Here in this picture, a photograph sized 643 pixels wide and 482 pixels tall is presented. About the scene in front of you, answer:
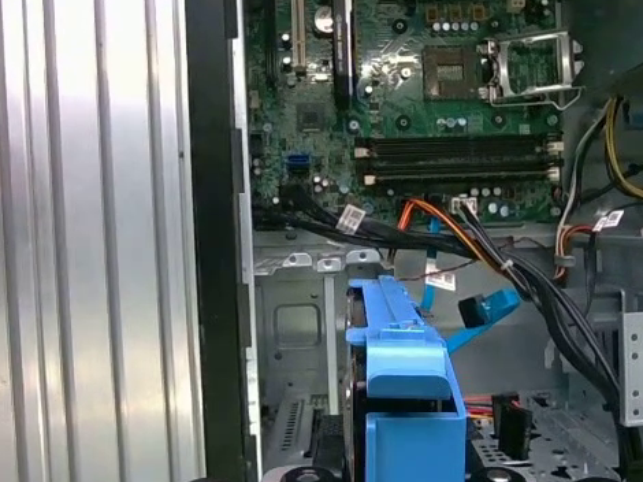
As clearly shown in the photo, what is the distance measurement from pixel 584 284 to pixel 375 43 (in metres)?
0.24

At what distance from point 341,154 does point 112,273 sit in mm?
206

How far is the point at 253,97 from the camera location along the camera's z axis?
418 millimetres

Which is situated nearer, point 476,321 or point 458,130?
point 476,321

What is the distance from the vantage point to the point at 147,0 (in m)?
0.44

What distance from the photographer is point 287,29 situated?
1.351ft

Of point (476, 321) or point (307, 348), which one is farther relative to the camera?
point (307, 348)

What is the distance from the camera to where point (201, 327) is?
10.51 inches

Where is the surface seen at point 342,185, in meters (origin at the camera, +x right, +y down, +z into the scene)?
(0.017, -0.043, 0.418)

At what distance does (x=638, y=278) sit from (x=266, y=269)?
0.731 feet

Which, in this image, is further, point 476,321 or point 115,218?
point 115,218

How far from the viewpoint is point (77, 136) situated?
443 mm

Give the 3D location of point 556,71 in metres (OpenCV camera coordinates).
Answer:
(0.183, -0.132, 0.408)

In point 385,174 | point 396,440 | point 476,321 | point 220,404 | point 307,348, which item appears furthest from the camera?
point 307,348

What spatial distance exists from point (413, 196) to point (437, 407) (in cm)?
30.5

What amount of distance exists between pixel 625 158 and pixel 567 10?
12.7 cm

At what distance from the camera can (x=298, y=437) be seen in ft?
1.15

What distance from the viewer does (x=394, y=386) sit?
0.372 ft

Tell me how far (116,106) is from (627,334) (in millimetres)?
397

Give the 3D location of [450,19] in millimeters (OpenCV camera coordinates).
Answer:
(101, -172, 412)

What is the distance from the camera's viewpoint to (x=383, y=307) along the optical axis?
160 mm

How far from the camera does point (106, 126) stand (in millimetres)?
442

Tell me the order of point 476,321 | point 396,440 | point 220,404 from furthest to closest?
point 220,404, point 476,321, point 396,440
